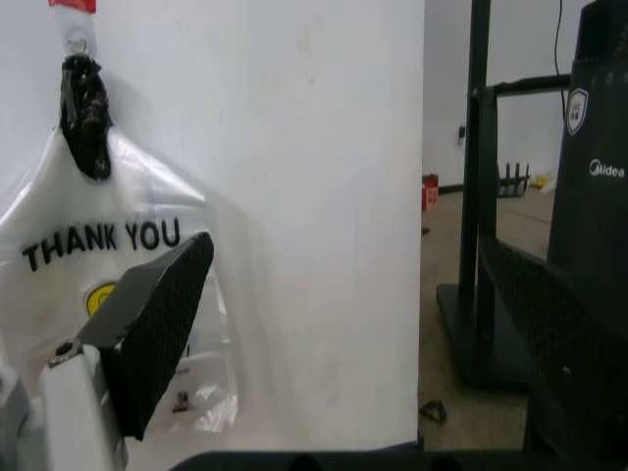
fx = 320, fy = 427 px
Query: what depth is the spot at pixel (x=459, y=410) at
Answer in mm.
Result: 757
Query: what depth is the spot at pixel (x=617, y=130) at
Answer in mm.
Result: 383
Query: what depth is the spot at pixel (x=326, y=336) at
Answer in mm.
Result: 554
